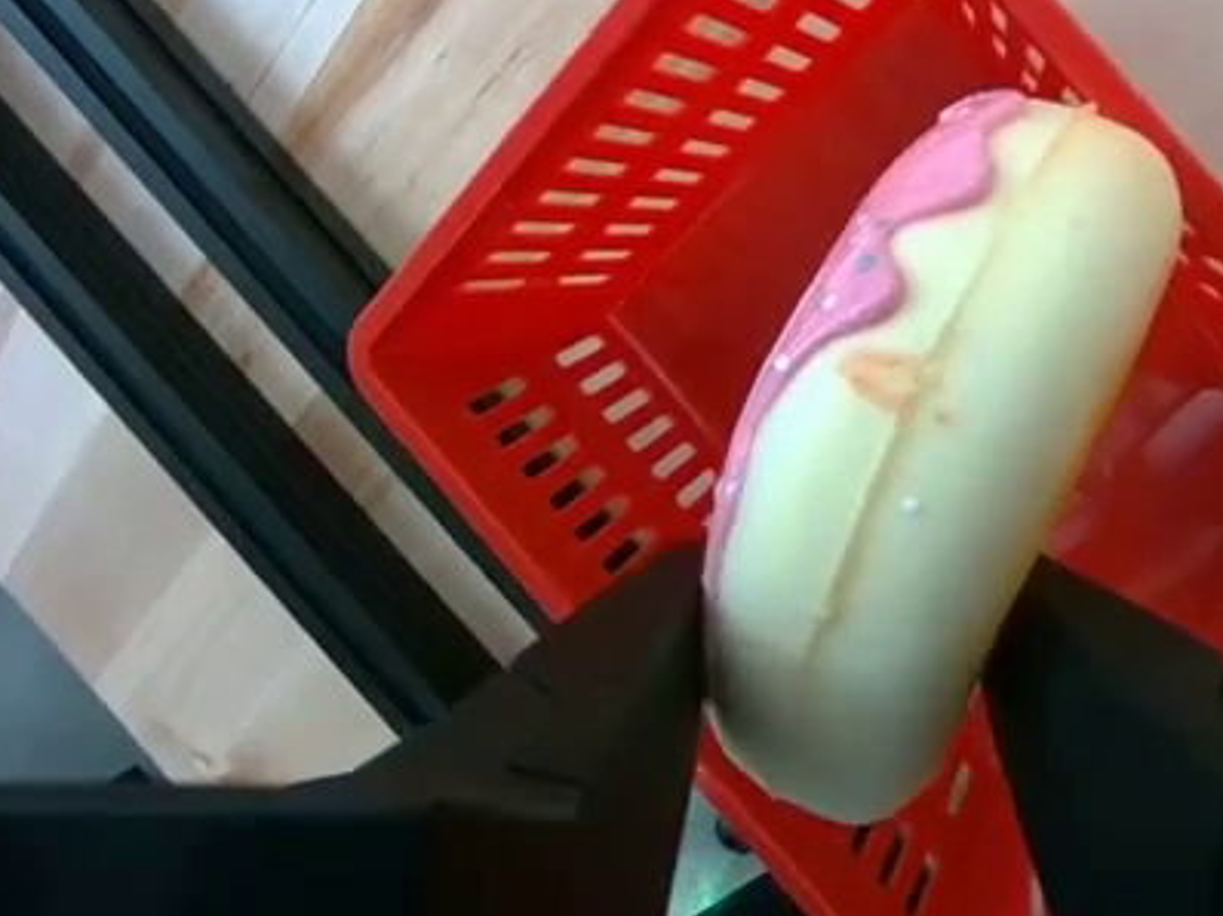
Q: Suppose a robot must pull the pink-frosted doughnut, not push it, so it lines up with the image centre. Which side of the pink-frosted doughnut should the gripper hold, left or right?
A: left
Q: Would lifting the pink-frosted doughnut straight up in the picture leave it on the right side of the image?
A: yes
